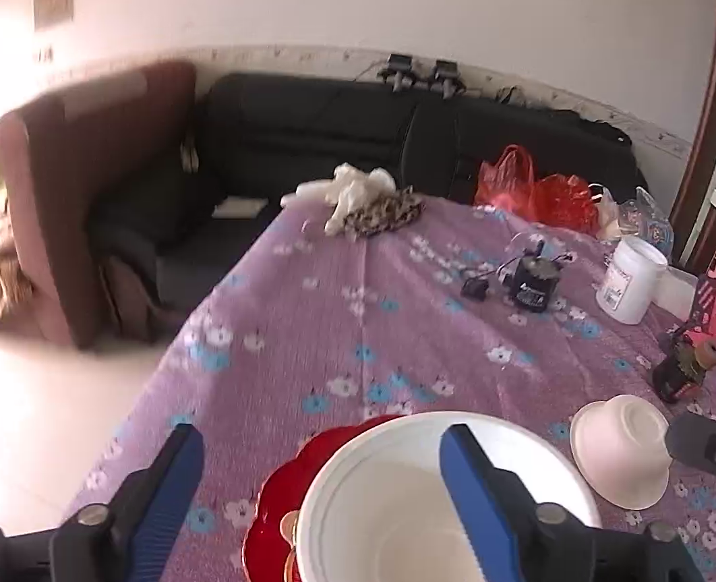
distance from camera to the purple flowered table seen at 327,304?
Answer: The estimated depth of the purple flowered table seen at 327,304 from the camera is 18.5 inches.
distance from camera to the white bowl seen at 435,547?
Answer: The estimated depth of the white bowl seen at 435,547 from the camera is 8.2 inches.
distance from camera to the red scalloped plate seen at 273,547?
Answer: The estimated depth of the red scalloped plate seen at 273,547 from the camera is 8.1 inches.
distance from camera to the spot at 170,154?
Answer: The estimated depth of the spot at 170,154 from the camera is 59.4 inches.
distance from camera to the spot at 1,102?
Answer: The estimated depth of the spot at 1,102 from the camera is 66.4 inches.
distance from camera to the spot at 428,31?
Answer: The estimated depth of the spot at 428,31 from the camera is 57.2 inches.
